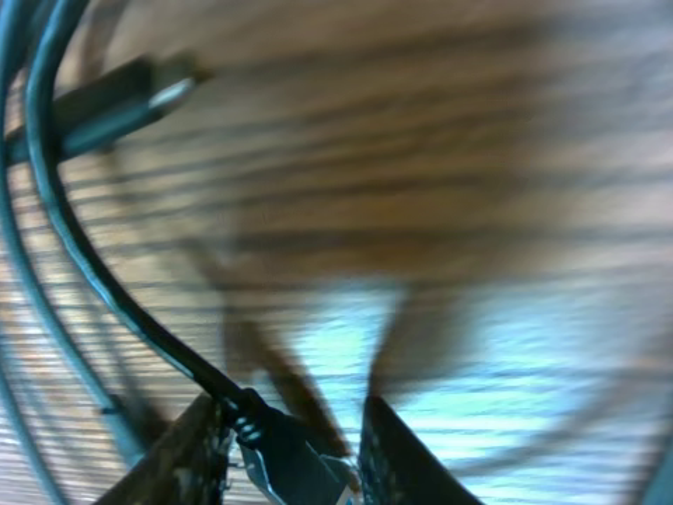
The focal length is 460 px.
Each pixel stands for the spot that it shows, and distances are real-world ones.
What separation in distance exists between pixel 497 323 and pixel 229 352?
0.184ft

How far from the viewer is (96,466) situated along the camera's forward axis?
12.7cm

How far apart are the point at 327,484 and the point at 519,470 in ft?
0.140

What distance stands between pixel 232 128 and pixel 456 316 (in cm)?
5.4

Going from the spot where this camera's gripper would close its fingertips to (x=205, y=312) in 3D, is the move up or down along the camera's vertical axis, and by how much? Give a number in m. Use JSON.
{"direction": "up", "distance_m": 0.021}

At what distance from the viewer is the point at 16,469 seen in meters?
0.135

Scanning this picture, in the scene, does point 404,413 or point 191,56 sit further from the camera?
point 404,413

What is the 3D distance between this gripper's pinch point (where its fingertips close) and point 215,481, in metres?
0.023

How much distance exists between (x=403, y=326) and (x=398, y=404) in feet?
0.067

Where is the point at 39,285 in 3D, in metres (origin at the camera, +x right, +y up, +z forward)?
(-0.069, -0.008, 0.100)

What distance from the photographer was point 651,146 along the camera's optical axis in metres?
0.071

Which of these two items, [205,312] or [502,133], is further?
[205,312]

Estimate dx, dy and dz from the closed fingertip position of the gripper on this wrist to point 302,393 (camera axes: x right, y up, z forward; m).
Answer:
(0.000, 0.003, 0.008)

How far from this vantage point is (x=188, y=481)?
0.059 metres

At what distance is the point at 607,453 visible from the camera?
3.82 inches

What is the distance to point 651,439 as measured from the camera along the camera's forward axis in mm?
94

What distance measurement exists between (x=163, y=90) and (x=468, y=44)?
50mm

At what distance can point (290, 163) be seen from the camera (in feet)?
0.261

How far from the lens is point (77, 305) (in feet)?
0.333

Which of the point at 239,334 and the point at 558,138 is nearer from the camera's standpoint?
the point at 558,138

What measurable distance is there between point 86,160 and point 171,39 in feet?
0.099

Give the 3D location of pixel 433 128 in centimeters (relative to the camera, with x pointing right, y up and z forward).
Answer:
(1.5, 2.0, 7.4)

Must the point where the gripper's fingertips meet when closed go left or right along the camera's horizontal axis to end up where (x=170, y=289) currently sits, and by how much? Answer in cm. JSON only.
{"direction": "left", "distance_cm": 2.8}

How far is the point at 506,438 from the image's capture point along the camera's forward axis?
3.91 inches

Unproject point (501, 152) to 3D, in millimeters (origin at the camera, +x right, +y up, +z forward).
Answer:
(26, 16, 74)
